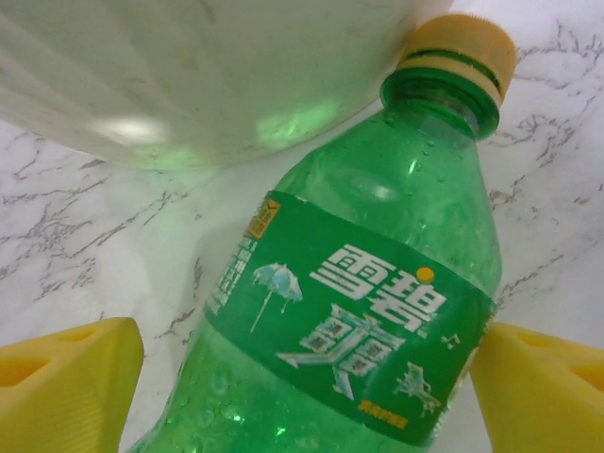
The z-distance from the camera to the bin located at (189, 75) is 0.075 m.
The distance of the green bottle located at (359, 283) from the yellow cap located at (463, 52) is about 0.063 m.
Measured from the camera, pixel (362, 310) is 0.067 m away.
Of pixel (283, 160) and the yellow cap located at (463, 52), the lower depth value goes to the yellow cap located at (463, 52).
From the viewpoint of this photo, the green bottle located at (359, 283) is 0.068 m away.
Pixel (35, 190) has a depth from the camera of 0.142 m.
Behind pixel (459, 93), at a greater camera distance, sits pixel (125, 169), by 0.051 m.
